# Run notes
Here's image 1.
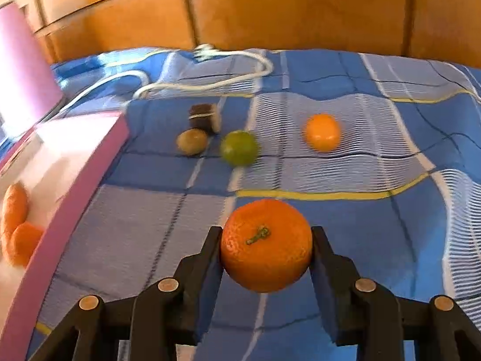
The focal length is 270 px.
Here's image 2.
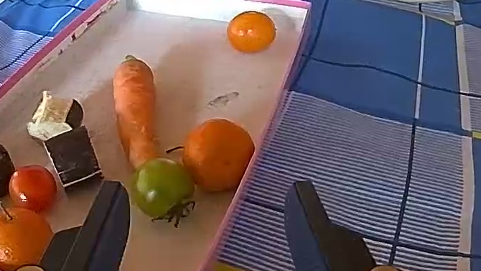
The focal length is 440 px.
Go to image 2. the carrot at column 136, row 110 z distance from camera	10.8 in
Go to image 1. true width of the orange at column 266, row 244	1.4 in
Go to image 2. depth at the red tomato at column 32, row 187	9.0 in
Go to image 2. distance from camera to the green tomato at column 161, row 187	8.7 in
